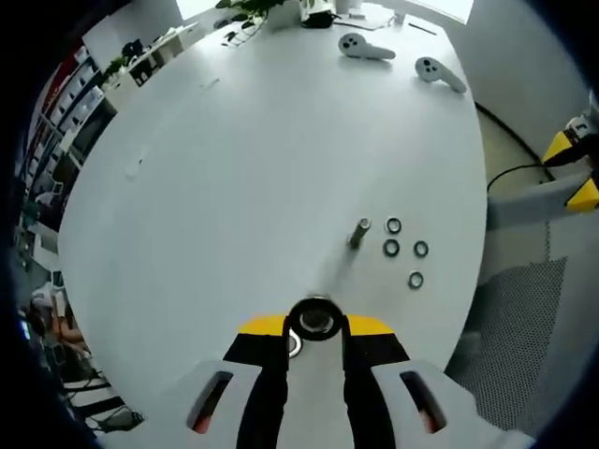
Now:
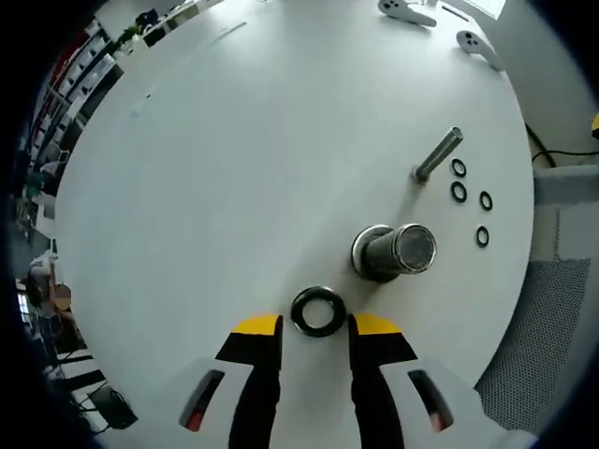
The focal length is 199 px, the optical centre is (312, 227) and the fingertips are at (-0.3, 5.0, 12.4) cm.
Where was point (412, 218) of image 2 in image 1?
[348, 279]
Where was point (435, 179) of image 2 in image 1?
[369, 241]
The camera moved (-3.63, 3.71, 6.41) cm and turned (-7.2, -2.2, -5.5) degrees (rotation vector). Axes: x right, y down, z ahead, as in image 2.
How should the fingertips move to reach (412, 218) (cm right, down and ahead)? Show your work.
Same point in image 1: (348, 279)
Lens distortion: too large to triangulate
Estimated depth ≈ 13.9 cm
Right of the camera ≈ 7.6 cm
Down from the camera ≈ -0.7 cm
Offset = (right, down, depth) - fingertips = (7.6, -0.7, 13.9) - (-0.3, 5.0, 12.4) = (7.9, -5.7, 1.5) cm
Would the fingertips close on that exact spot? no
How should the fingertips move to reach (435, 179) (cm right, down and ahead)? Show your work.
Same point in image 1: (369, 241)
Lens distortion: too large to triangulate
Estimated depth ≈ 14.3 cm
Right of the camera ≈ 10.5 cm
Down from the camera ≈ -4.2 cm
Offset = (right, down, depth) - fingertips = (10.5, -4.2, 14.3) - (-0.3, 5.0, 12.4) = (10.8, -9.2, 1.9) cm
Would the fingertips close on that exact spot? no
